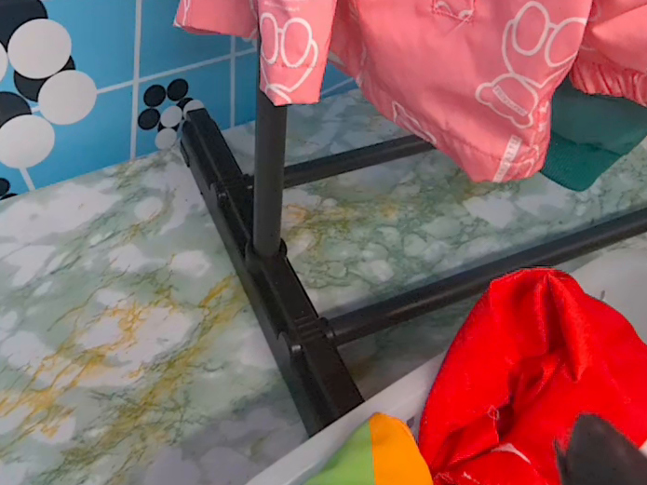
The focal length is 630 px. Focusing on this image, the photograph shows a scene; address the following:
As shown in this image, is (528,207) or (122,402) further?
(528,207)

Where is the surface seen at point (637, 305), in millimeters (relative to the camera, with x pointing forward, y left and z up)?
(470, -207, -33)

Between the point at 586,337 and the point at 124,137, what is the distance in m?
0.449

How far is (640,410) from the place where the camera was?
36.7cm

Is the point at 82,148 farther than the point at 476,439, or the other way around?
the point at 82,148

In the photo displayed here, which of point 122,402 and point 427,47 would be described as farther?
point 122,402

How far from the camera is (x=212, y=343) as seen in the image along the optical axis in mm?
497

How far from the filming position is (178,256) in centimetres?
54.6

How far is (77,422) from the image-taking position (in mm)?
441

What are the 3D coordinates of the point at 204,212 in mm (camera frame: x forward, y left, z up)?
(583, 112, 29)

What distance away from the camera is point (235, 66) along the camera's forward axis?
0.649 m

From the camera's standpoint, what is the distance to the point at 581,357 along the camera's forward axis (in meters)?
0.361

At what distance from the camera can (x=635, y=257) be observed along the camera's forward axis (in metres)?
0.466

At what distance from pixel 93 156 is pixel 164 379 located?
0.251 meters

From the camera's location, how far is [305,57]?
32.1 cm

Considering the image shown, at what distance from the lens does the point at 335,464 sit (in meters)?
0.330

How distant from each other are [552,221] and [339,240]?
211 mm

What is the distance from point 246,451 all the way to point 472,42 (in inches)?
11.37

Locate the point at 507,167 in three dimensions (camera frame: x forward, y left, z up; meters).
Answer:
(0.364, -0.101, 0.043)

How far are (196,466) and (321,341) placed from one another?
4.45 inches

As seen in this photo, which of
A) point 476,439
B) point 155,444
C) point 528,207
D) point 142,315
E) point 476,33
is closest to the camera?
point 476,33

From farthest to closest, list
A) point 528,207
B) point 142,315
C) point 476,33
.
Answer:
point 528,207 > point 142,315 > point 476,33

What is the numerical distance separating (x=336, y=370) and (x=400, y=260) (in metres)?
0.149
